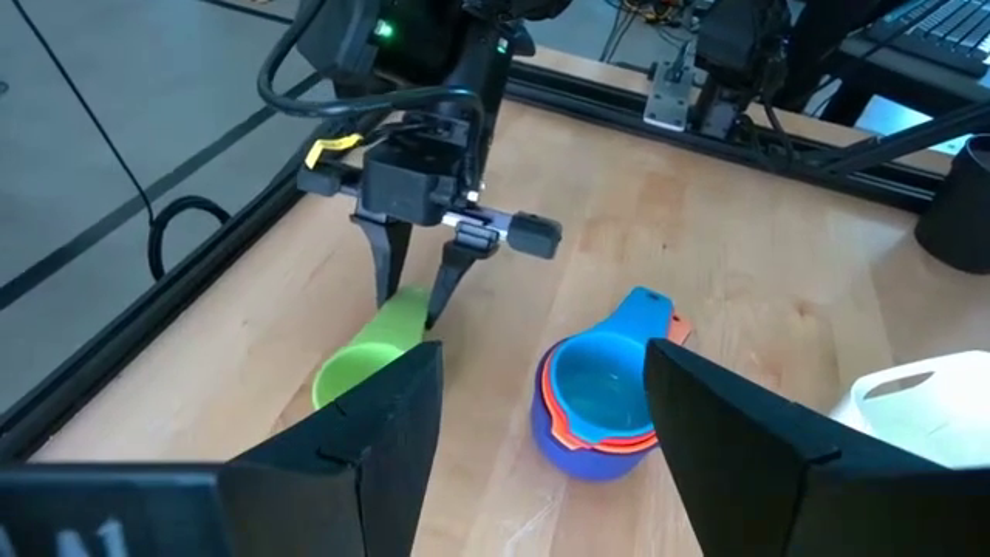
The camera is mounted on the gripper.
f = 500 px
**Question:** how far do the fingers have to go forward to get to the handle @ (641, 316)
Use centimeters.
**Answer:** 21.3 cm.

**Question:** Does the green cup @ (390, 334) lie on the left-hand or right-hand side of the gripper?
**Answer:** Left for the green cup @ (390, 334).

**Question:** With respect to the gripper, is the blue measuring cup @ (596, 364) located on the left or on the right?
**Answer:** I'd say right.

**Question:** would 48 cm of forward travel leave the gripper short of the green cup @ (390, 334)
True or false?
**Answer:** False.

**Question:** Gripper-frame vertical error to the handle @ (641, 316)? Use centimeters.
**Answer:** The up/down move of the end effector in its own frame that lines it up with the handle @ (641, 316) is 8.0 cm down.

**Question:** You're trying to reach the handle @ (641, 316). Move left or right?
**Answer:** From what I can see, right.

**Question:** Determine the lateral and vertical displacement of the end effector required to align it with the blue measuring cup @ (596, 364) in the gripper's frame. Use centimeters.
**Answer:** The gripper should go 5.0 cm right and 9.9 cm down.

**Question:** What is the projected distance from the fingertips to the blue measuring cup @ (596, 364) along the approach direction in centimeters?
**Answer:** Around 18.1 cm forward.

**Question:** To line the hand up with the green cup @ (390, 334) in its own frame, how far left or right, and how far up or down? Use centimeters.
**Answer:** To center the green cup @ (390, 334) on the tool axis, the gripper moves 8.4 cm left and 9.3 cm down.

